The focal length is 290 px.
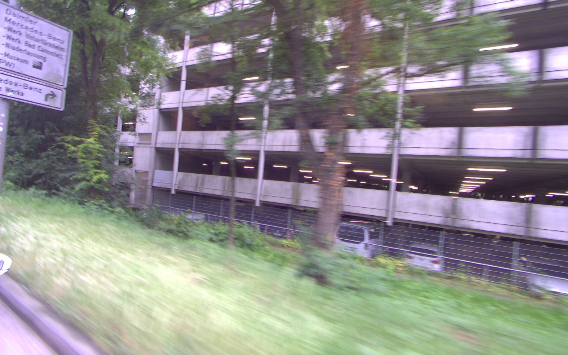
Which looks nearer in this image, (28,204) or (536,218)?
(28,204)

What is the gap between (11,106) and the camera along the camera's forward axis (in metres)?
9.56

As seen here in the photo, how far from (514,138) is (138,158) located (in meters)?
23.7

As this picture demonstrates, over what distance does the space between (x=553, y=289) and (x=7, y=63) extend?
18757 mm

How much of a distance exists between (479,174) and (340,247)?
31.2 ft

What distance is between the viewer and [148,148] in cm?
2249

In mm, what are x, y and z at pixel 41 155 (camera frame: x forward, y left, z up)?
(9864, 8233, 967)

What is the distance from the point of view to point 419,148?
13.0 m

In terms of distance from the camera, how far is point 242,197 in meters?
17.9

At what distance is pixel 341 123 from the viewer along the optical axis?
550 centimetres

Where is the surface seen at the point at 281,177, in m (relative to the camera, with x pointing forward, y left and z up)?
(33.56, 0.44, 0.90)

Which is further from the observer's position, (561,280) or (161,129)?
(161,129)

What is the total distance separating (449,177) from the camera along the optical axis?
833 inches

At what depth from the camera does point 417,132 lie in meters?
10.8

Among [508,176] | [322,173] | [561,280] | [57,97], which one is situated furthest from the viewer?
[508,176]

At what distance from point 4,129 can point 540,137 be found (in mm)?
19771

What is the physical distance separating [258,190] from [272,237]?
9.06 feet

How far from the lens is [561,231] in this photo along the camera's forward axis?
10538 millimetres

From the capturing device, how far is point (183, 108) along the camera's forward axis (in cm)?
2110

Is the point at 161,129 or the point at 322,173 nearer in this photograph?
the point at 322,173

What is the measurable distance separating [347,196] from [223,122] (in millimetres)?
14134

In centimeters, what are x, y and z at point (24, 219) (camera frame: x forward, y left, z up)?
(506, 451, -56)

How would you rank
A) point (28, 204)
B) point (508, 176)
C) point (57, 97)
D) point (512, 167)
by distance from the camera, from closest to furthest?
point (28, 204) → point (57, 97) → point (512, 167) → point (508, 176)
